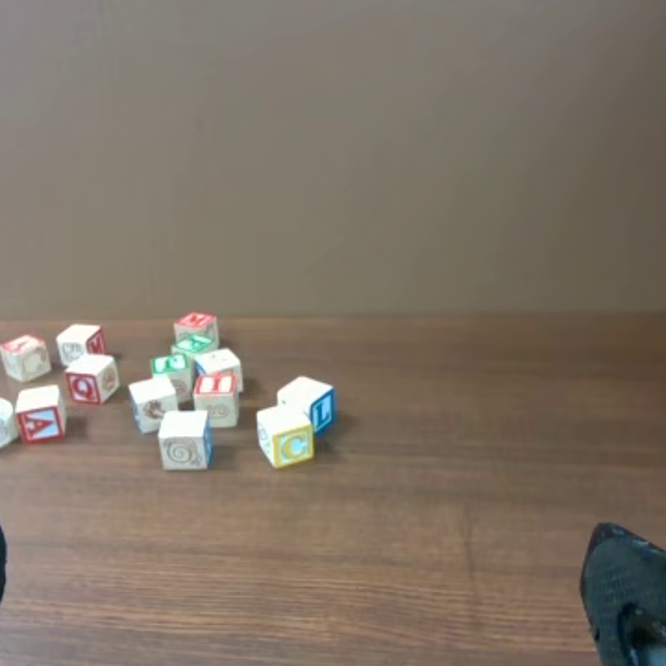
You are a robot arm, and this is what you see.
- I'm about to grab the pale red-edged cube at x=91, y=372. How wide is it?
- 4.0 centimeters
